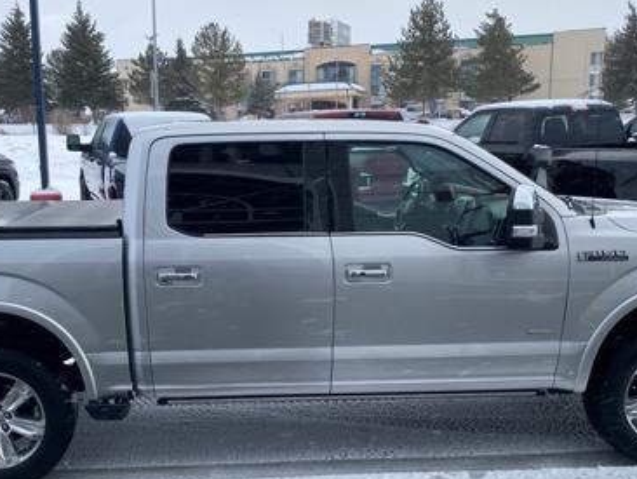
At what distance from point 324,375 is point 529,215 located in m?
1.33

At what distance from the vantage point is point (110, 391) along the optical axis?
4.39 m

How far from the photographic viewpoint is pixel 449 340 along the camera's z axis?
4.60 metres

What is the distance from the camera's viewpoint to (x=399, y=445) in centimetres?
509

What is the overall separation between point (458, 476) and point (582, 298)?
45.3 inches

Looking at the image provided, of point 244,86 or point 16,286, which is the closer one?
point 16,286

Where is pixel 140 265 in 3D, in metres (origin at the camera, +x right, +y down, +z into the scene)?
(-0.91, 0.13, 4.28)

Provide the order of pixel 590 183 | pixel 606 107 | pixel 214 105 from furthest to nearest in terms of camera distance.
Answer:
pixel 214 105 > pixel 606 107 > pixel 590 183

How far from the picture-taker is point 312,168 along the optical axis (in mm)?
4515

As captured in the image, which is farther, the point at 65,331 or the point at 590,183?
the point at 590,183

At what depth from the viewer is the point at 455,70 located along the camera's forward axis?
63514mm

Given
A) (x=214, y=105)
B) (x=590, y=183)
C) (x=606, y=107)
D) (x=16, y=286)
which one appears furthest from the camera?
(x=214, y=105)

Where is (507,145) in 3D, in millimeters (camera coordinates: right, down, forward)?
(2687, -1337, 12732)

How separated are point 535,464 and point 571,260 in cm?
116

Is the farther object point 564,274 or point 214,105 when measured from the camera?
point 214,105

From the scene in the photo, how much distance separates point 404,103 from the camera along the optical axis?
6873cm

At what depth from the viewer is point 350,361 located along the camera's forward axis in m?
4.54

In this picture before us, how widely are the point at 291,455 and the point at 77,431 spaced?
145 centimetres

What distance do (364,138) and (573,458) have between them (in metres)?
2.17

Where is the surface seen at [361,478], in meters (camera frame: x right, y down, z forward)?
(0.23, 1.29, 4.59)

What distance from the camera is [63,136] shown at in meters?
42.0

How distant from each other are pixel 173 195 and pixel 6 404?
1.41m

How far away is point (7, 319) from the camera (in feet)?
14.1
